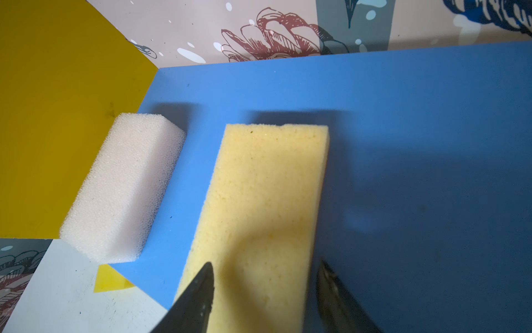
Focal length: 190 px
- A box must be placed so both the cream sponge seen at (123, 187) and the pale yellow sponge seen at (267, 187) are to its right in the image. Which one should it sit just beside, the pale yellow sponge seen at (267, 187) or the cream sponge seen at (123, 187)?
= the cream sponge
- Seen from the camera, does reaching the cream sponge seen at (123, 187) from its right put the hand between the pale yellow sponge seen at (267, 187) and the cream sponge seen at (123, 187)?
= yes
